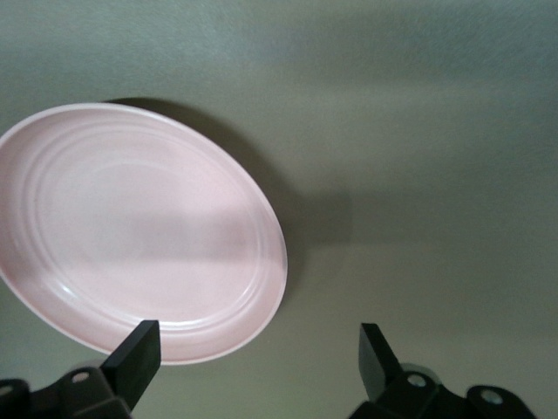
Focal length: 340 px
- pink plate visible? Reply YES or NO.
= YES
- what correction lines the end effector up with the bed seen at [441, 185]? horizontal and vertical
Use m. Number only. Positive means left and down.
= Not found
